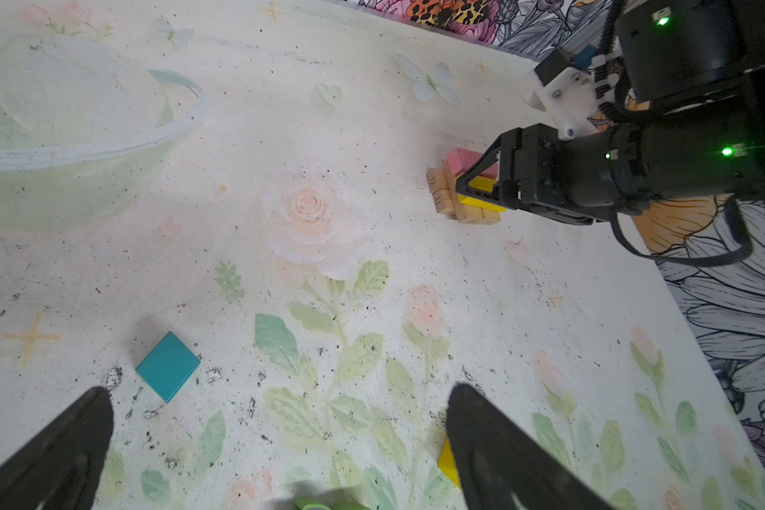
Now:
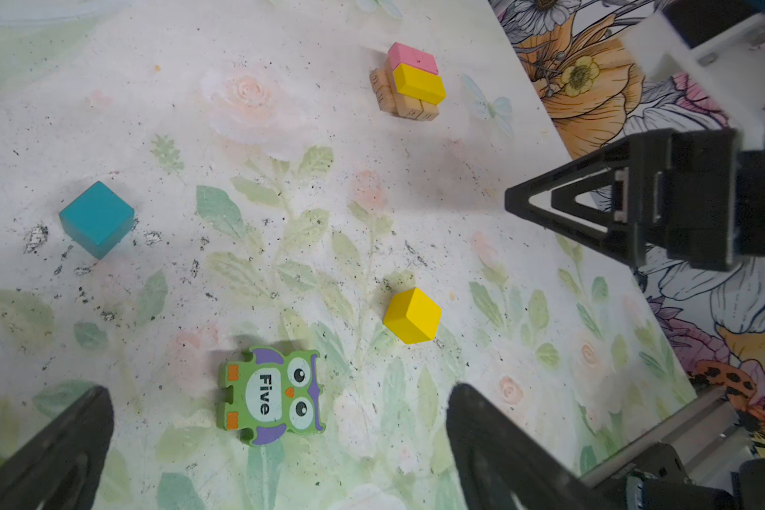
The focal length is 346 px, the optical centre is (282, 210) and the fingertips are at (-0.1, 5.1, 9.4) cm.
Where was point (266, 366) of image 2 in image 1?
out of view
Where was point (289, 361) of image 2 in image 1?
out of view
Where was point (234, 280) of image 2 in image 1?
[288, 420]
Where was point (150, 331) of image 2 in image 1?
[209, 479]
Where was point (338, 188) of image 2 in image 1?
[393, 308]
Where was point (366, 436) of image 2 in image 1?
out of view
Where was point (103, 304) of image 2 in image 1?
[167, 450]
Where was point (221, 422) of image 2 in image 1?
out of view
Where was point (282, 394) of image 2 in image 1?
out of view
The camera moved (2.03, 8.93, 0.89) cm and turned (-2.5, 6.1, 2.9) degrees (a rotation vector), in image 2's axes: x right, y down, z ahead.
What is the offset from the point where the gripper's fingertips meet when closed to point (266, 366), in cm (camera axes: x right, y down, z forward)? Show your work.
In image 1: out of view, so can't triangulate
Estimated depth ≈ 23.0 cm
Right of the camera ≈ -1.1 cm
Down from the camera ≈ 9.7 cm
From the fingertips = (right, down, depth) − fingertips = (-1.1, 9.7, 23.0) − (-0.1, 5.1, 9.4) = (-1.0, 4.6, 13.6) cm
Is that point where the fingertips would close? no
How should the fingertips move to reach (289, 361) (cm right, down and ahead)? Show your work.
In image 1: out of view, so can't triangulate
Estimated depth ≈ 23.8 cm
Right of the camera ≈ 0.5 cm
Down from the camera ≈ 9.7 cm
From the fingertips = (right, down, depth) − fingertips = (0.5, 9.7, 23.8) − (-0.1, 5.1, 9.4) = (0.6, 4.6, 14.4) cm
Is that point where the fingertips would close? no
